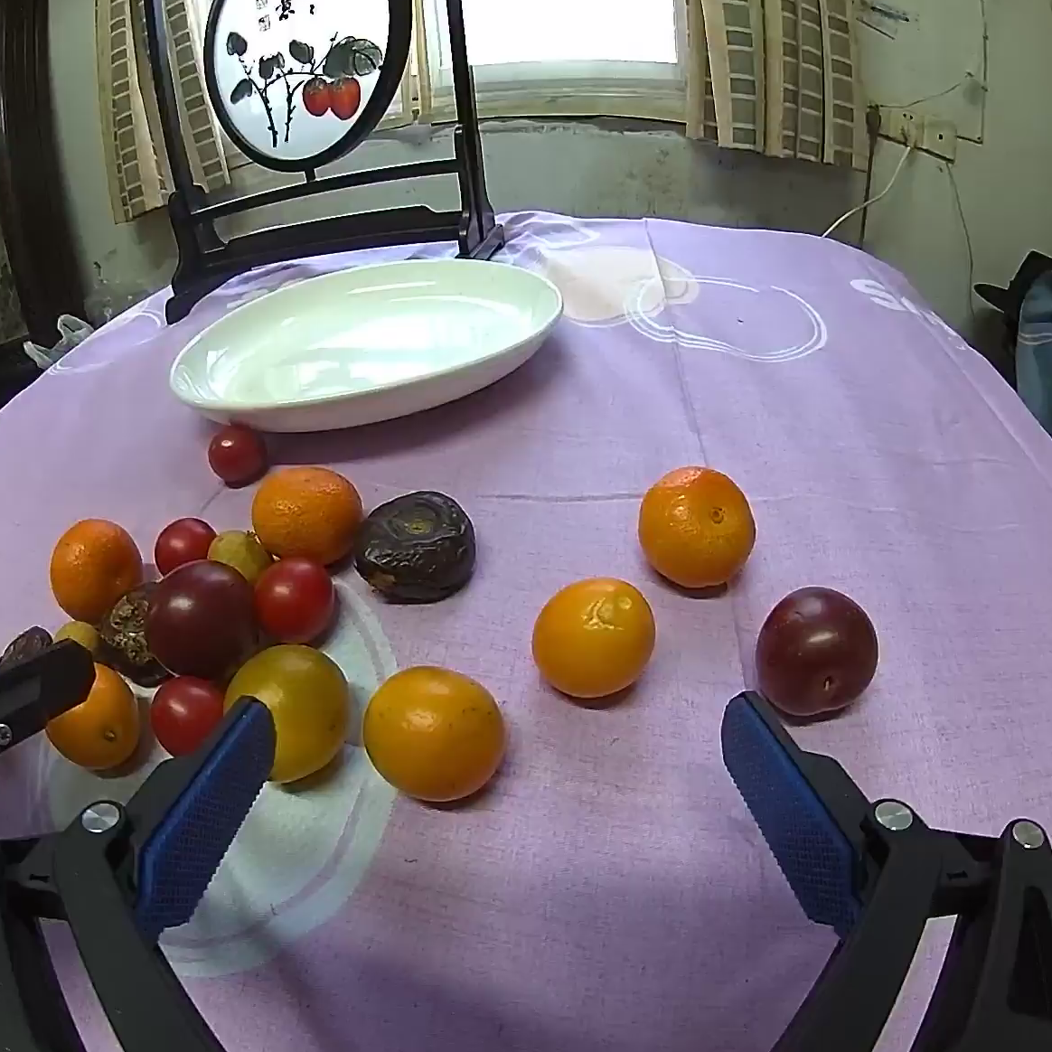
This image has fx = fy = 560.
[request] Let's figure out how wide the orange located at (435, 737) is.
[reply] Roughly 3.7 centimeters
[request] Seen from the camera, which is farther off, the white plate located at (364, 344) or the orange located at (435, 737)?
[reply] The white plate
